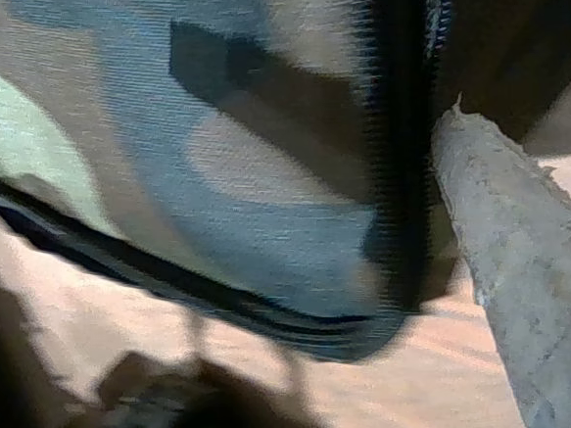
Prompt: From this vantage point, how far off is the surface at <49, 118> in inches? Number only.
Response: 7.9

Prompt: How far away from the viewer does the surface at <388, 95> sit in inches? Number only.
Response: 5.3

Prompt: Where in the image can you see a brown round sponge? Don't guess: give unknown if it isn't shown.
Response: unknown

